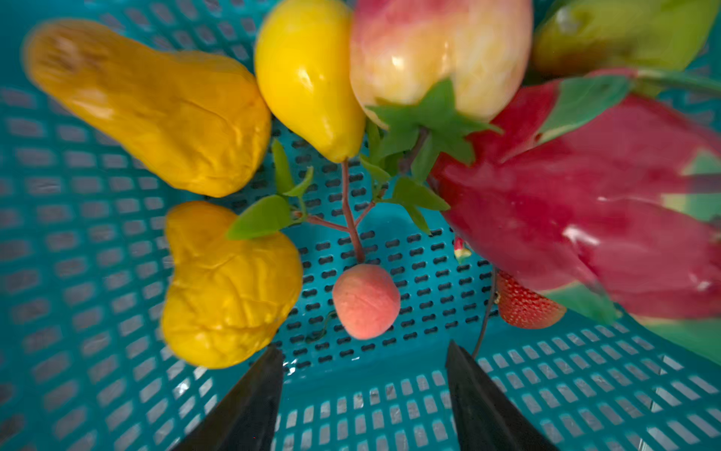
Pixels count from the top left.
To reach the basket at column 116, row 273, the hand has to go left.
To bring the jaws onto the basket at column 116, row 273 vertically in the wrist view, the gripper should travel 1.3 cm up.
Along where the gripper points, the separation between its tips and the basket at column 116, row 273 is 3.3 cm.
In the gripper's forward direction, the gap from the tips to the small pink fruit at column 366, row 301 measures 3.8 cm.
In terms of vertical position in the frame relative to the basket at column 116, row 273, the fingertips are further down.
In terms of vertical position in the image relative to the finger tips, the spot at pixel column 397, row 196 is further up.
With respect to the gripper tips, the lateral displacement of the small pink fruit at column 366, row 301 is 0.3 cm right.
